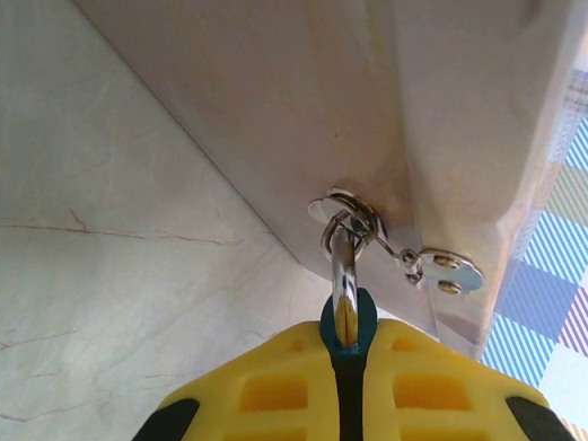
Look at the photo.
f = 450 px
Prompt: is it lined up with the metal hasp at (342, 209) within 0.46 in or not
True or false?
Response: false

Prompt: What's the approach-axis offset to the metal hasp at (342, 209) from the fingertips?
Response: 13 mm

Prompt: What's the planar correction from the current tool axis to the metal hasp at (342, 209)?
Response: 2 mm left, 26 mm up

